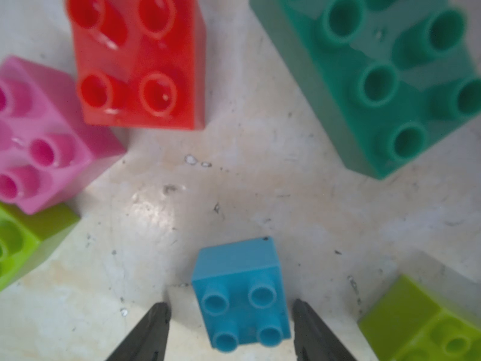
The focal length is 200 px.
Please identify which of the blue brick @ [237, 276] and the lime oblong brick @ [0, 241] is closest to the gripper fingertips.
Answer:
the blue brick
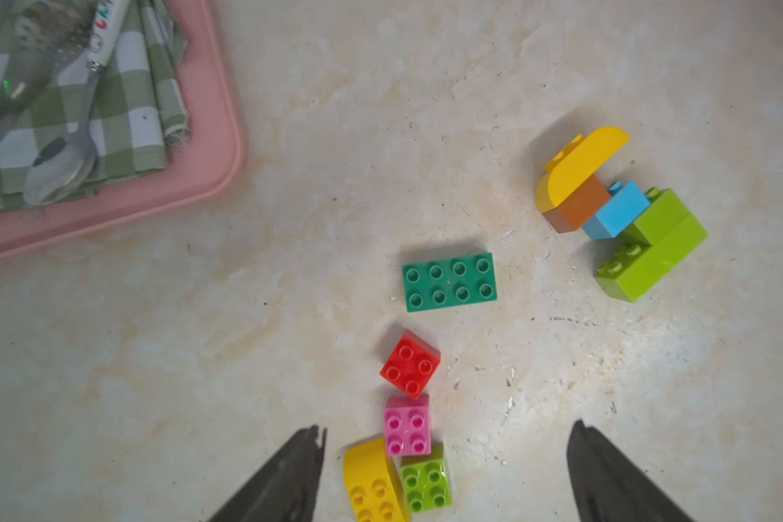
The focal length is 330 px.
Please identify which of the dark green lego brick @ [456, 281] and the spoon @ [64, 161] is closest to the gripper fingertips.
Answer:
the dark green lego brick
